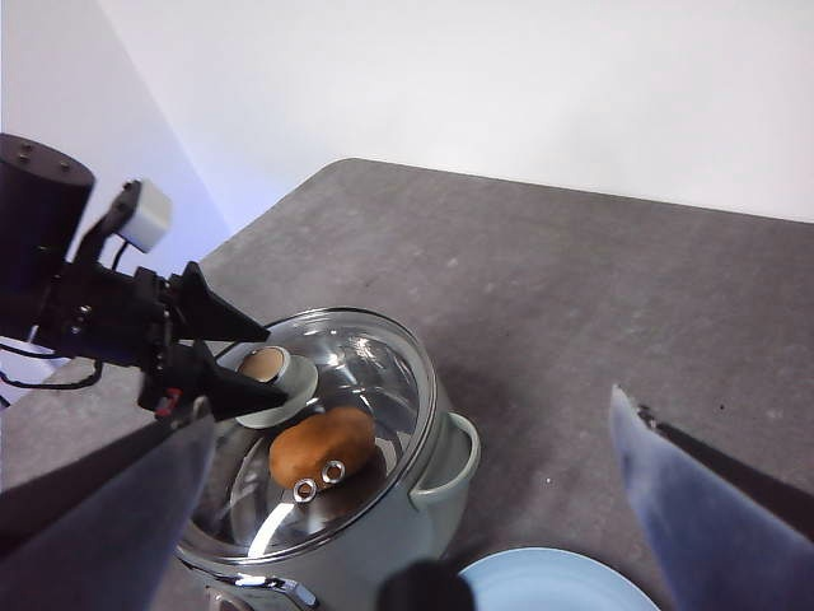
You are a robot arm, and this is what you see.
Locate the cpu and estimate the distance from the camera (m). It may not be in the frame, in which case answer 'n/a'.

n/a

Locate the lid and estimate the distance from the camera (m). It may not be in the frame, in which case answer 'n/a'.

<383, 371>, 0.53 m

